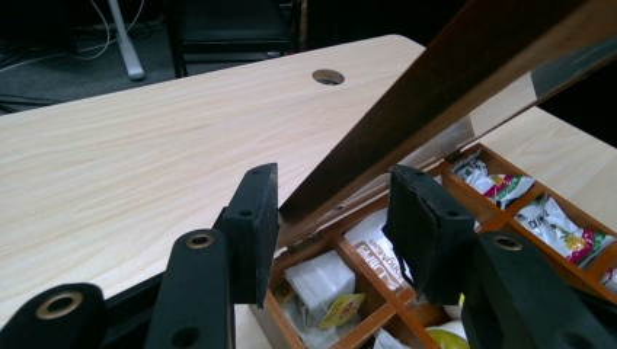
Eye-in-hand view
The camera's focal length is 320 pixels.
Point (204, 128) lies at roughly three hundred sixty-two millimetres from the camera.
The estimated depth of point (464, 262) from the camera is seventy-two millimetres.
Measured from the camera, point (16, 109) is one thousand two hundred seventy-one millimetres away.
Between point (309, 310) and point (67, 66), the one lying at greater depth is point (67, 66).
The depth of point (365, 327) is one hundred seventy-seven millimetres.
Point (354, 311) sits two hundred eleven millimetres from the camera.
